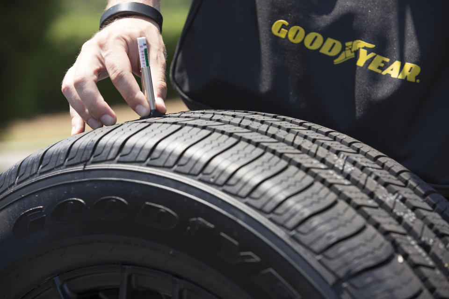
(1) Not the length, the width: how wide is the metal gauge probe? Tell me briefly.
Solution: My estimate is 0.9 centimeters.
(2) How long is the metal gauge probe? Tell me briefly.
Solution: It measures roughly 8.3 centimeters.
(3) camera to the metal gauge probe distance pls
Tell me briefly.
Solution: It's about 74.0 centimeters away.
